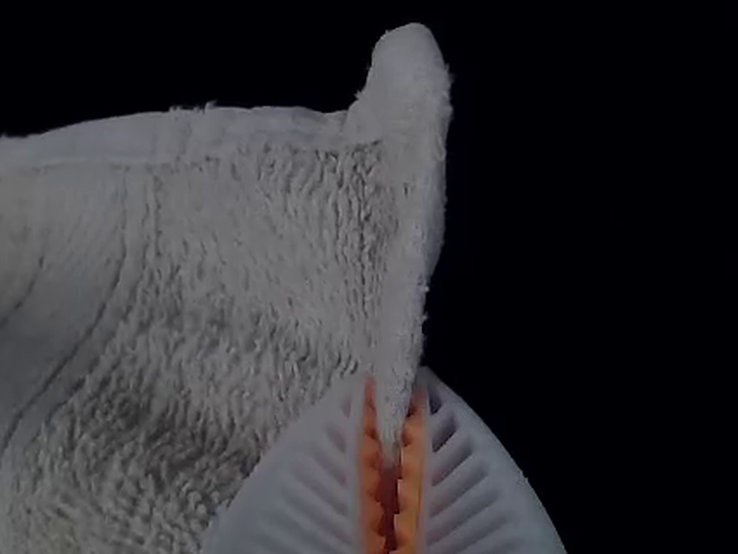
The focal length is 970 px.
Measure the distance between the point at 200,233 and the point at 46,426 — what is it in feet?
0.139

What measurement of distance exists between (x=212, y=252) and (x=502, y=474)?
0.065 metres

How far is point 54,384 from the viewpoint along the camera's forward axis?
15.4 cm

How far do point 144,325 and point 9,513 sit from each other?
0.137 feet

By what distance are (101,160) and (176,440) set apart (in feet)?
0.163

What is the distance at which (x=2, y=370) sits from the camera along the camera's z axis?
156 millimetres

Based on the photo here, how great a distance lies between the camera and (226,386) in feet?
0.488

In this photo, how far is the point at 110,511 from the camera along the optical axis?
14.7cm

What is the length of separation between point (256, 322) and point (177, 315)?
0.014 m

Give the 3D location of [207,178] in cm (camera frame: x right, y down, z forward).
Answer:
(-2.6, -1.6, 15.3)

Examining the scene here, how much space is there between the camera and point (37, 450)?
0.151m

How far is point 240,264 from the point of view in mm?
151

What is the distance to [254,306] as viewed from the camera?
14.9cm

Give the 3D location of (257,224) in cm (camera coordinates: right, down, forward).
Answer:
(-1.7, -0.8, 15.0)

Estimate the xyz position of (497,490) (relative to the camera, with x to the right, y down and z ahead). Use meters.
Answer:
(0.015, 0.024, 0.106)

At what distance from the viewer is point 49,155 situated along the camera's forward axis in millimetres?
162

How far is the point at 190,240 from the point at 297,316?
2.2cm

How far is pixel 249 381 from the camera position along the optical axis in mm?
148
